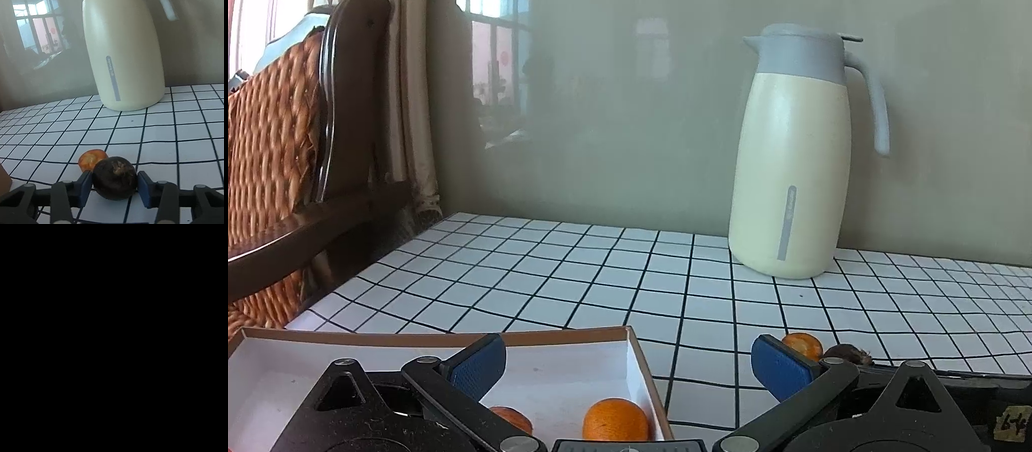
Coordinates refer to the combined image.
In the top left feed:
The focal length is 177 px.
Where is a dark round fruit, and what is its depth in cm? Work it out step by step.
Position in the image: (115, 178)
Endpoints: (112, 156), (117, 200)
Size in the image = sqrt((117 - 112)**2 + (200 - 156)**2) = 44 px
Physical size ~ 3.5 cm
Distance = focal length * physical size / size in the image = 177 * 3.5 / 44 = 14.1 cm
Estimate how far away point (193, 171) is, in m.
0.171
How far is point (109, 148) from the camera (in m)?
0.238
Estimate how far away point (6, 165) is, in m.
0.255
